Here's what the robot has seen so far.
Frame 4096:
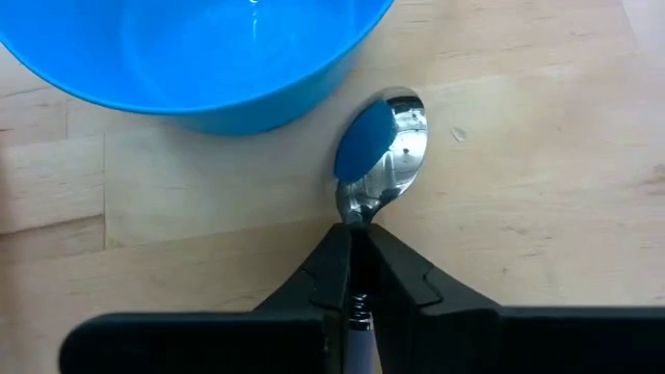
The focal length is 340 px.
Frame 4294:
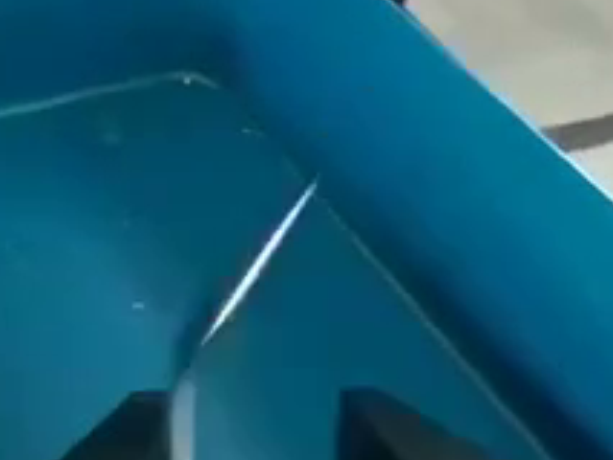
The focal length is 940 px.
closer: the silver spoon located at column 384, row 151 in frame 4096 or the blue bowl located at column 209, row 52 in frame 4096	the silver spoon
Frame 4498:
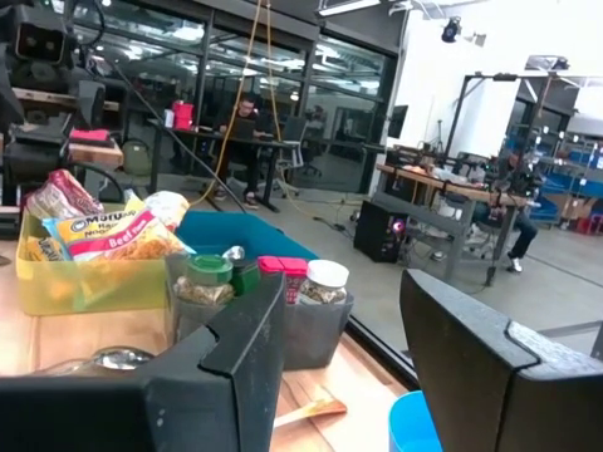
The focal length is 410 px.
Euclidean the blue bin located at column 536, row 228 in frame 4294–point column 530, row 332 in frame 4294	3 cm
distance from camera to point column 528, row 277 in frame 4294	24 cm
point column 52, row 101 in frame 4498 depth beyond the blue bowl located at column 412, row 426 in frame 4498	12 cm
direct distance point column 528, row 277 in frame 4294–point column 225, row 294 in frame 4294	8 cm
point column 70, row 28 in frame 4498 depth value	46 cm
